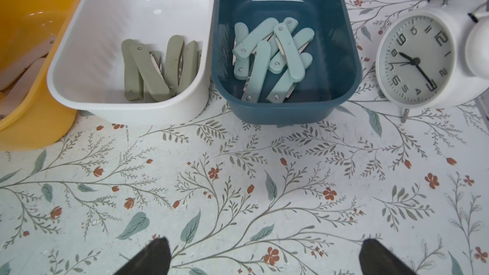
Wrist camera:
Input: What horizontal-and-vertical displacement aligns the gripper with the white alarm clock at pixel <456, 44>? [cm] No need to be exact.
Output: 17cm right / 8cm up
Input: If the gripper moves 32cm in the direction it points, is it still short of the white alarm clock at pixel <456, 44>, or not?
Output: no
